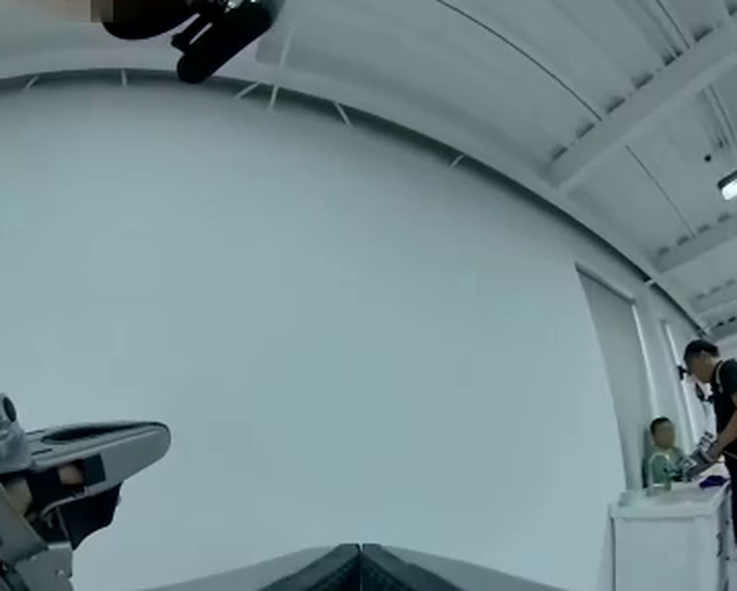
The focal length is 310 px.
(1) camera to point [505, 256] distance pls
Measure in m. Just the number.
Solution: 1.64
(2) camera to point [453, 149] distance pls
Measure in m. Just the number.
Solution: 1.94
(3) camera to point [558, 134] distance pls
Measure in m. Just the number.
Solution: 1.84
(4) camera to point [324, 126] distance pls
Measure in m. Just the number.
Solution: 1.55
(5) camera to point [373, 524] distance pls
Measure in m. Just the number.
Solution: 0.70
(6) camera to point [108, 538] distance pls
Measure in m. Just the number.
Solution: 0.44
